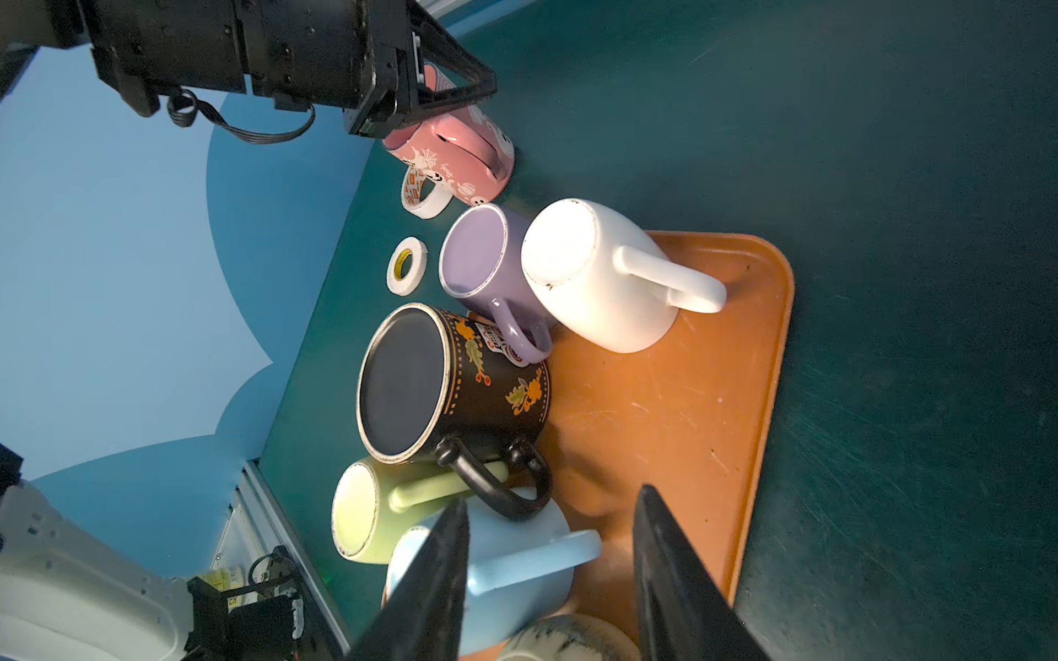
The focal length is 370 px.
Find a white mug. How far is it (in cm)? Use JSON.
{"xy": [604, 278], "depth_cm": 20.5}
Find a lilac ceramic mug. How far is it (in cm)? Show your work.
Pixel: (482, 278)
Edge pixels: (472, 207), (515, 363)
Size in the image = sqrt((515 - 472)^2 + (363 - 207)^2) = 162 px
True size ≈ 12.1 cm
Distance = focal length * true size / size in the image = 370 * 12.1 / 162 = 27.6 cm
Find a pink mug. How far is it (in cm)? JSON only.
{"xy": [457, 147], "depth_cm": 36.6}
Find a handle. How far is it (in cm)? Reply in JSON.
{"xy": [696, 290], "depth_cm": 20.9}
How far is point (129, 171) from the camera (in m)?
0.48
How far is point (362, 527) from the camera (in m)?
0.25
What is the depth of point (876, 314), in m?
0.20
